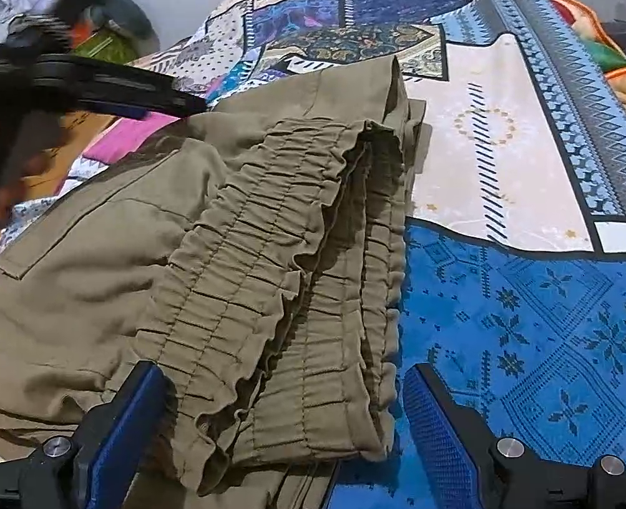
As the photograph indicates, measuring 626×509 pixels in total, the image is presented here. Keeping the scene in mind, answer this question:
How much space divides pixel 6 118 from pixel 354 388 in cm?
21.3

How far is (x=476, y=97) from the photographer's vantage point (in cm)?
31.6

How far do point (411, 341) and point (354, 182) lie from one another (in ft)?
0.24

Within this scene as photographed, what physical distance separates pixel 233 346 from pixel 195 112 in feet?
0.52

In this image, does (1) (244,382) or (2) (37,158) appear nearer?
(1) (244,382)

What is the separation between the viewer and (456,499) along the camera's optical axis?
0.208ft

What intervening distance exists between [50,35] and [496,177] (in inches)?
11.51

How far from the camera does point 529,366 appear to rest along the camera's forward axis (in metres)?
0.14

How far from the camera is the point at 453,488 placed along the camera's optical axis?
6.6cm

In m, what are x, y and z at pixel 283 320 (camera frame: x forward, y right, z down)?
(0.125, -0.010, 0.021)

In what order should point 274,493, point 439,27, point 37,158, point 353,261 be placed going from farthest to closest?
point 439,27, point 37,158, point 353,261, point 274,493

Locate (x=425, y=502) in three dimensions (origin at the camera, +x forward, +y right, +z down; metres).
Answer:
(0.106, 0.040, 0.082)

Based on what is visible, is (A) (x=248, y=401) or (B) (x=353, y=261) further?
(B) (x=353, y=261)

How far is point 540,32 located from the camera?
33.6cm

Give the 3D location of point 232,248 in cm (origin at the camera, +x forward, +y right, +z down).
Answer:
(13.6, -2.9, -0.2)

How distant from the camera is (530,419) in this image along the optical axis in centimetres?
12.9

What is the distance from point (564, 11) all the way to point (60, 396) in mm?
605

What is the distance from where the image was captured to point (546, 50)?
1.043ft

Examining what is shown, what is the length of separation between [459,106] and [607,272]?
8.03 inches

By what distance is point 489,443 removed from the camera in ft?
0.23

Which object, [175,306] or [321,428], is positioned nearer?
[321,428]

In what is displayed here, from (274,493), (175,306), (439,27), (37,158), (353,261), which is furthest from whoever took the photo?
(439,27)

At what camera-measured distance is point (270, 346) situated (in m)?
0.12
